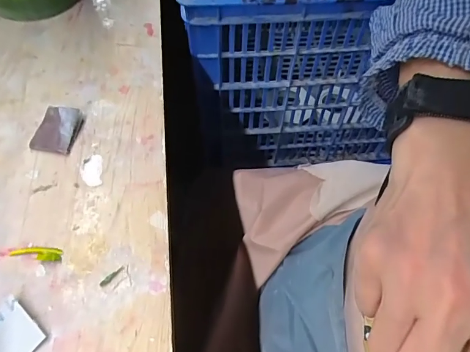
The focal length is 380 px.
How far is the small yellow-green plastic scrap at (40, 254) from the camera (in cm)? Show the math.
Edge pixels: (9, 251), (61, 256)
Physical span ≈ 4.3 cm
Apparent span = √((61 − 9)² + (256 − 251)²) = 52 px
Depth = focal length × physical span ÷ apparent span = 380 × 4.3 ÷ 52 = 31.4 cm
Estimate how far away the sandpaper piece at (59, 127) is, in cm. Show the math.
Edge pixels: (68, 107), (47, 152)
Physical span ≈ 4.8 cm
Apparent span = √((68 − 47)² + (152 − 107)²) = 50 px
Depth = focal length × physical span ÷ apparent span = 380 × 4.8 ÷ 50 = 36.5 cm
